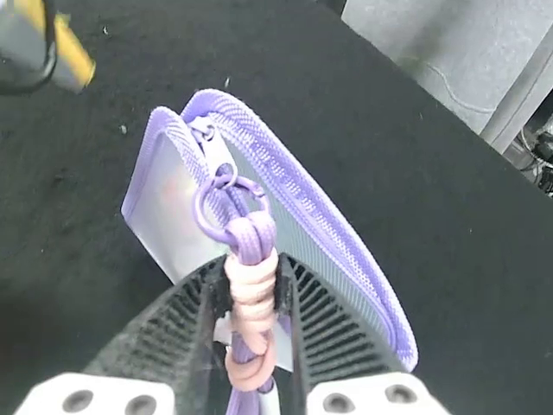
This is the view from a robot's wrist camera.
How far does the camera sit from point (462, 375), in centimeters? Roughly 32.6 cm from the viewpoint.
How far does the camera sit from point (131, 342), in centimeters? Roughly 9.4 cm from the viewpoint.
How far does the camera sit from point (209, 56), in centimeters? Roughly 39.5 cm from the viewpoint.
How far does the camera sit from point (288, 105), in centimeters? Roughly 39.0 cm from the viewpoint.
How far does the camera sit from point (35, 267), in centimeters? Roughly 30.2 cm from the viewpoint.
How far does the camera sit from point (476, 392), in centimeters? Roughly 32.3 cm from the viewpoint.
